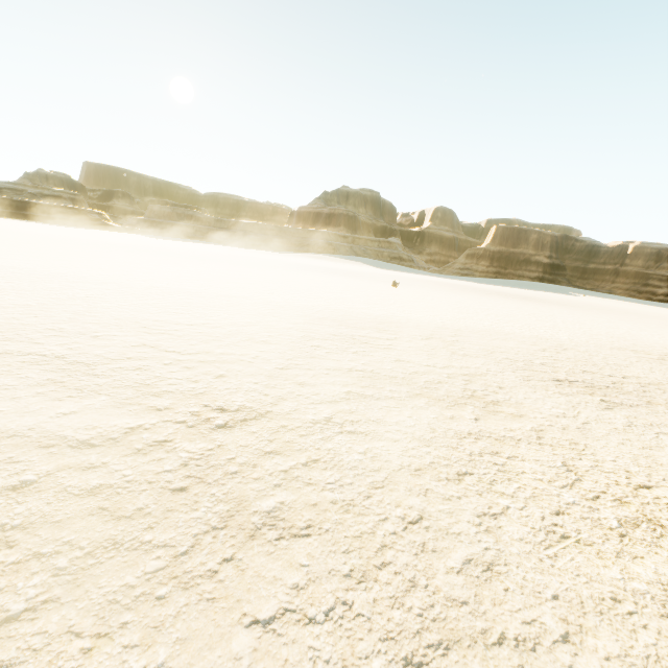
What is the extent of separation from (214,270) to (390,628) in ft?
56.2

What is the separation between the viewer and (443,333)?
8078 millimetres

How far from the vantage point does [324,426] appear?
2.96 meters

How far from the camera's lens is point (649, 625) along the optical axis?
155cm

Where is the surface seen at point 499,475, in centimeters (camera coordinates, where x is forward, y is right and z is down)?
(257, 127, 109)

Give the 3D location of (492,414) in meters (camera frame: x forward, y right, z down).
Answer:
(3.69, 1.74, 0.89)

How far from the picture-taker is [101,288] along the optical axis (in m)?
8.06

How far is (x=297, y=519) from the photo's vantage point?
1.90m

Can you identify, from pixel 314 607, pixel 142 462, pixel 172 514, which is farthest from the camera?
pixel 142 462

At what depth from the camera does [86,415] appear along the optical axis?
264 cm

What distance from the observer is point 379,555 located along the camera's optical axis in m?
1.73

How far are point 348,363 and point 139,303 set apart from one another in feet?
16.2

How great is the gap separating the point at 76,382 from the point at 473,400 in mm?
4231

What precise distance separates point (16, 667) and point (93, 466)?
1.12 metres

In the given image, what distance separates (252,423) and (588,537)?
2.45m

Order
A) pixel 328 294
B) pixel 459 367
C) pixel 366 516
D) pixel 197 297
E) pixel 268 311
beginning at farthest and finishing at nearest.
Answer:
pixel 328 294
pixel 197 297
pixel 268 311
pixel 459 367
pixel 366 516

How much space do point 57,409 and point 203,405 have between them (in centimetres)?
108

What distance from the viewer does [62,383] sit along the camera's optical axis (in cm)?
311

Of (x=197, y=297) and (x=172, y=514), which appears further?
(x=197, y=297)

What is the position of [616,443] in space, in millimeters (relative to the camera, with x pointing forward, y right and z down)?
(3395, 2869, 1109)

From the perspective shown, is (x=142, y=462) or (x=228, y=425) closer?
(x=142, y=462)

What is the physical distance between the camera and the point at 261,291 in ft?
37.0
